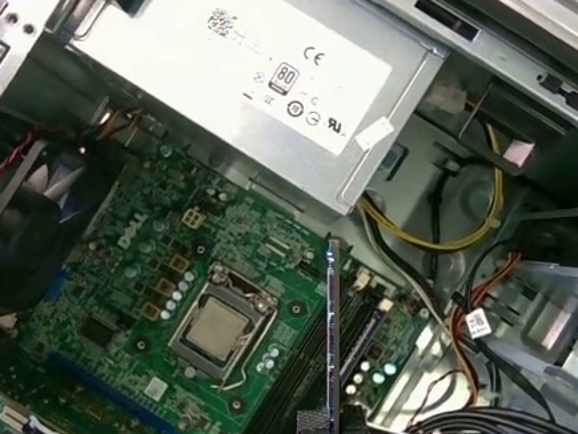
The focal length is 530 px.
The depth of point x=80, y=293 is 0.352 m.
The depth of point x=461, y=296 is 0.326 m.
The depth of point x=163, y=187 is 0.356 m.
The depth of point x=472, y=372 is 0.331 m.
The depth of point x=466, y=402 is 0.343 m.
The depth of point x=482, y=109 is 0.218 m.
